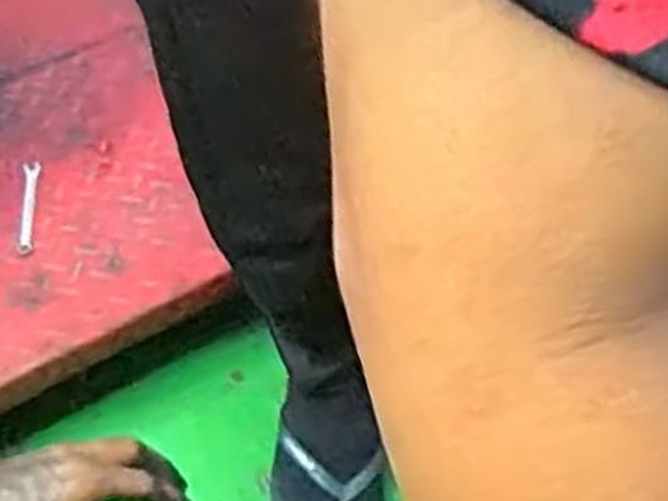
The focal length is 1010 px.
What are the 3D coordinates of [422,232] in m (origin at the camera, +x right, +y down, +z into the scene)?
(0.017, -0.003, 0.204)

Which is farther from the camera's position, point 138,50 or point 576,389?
point 138,50

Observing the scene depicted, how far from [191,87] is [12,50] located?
2.299 ft

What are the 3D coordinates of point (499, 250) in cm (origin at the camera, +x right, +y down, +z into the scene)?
(3.1, 0.0, 19.7)

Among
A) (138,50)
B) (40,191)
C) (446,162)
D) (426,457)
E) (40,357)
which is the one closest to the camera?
(446,162)

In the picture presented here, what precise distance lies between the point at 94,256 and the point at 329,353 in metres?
0.247

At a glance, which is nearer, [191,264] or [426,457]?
[426,457]

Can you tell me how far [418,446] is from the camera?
236 millimetres

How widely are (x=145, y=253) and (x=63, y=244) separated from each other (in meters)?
0.082

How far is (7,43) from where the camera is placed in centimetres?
121.0

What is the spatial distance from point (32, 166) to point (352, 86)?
865mm

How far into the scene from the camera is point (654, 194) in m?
0.189

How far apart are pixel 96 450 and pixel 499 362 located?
1.383ft

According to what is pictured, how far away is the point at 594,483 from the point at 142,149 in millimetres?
898

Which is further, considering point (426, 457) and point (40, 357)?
point (40, 357)

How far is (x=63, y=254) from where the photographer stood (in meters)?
0.962

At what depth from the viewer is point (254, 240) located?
0.691 metres

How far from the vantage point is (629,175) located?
185 mm

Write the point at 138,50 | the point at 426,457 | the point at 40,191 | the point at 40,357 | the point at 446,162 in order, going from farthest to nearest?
1. the point at 138,50
2. the point at 40,191
3. the point at 40,357
4. the point at 426,457
5. the point at 446,162

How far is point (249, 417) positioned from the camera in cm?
103.1

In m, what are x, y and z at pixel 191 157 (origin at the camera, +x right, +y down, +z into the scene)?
(-0.091, -0.060, 0.646)

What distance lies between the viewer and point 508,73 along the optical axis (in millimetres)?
179

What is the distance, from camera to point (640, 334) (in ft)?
0.693
